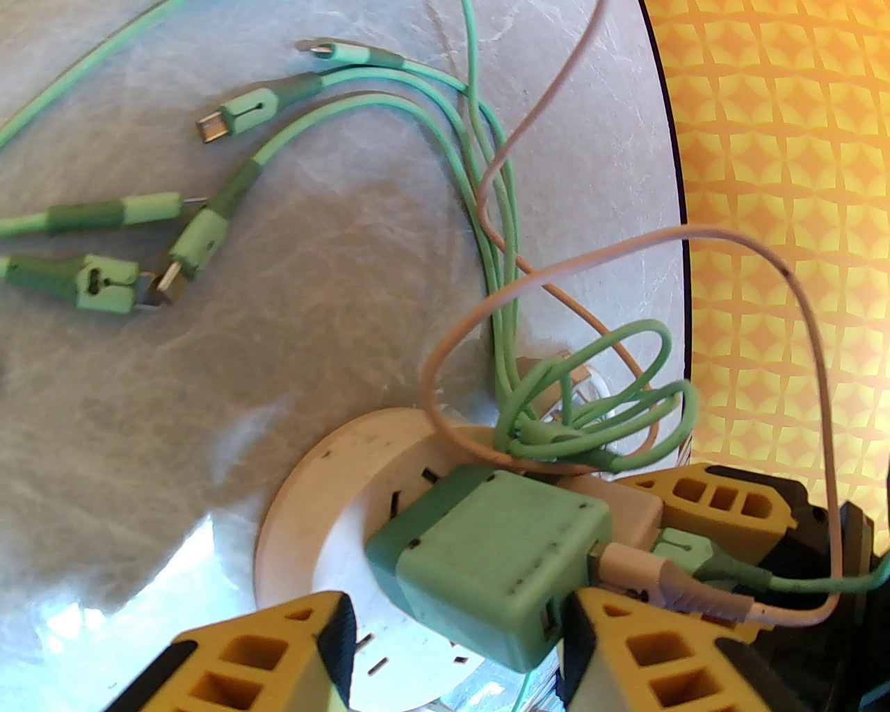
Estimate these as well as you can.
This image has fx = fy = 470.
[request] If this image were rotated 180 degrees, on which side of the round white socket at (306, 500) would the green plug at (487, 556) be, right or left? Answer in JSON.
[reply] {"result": "left"}
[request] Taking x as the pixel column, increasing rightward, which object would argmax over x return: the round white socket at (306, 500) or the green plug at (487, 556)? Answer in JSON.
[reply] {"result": "the green plug"}
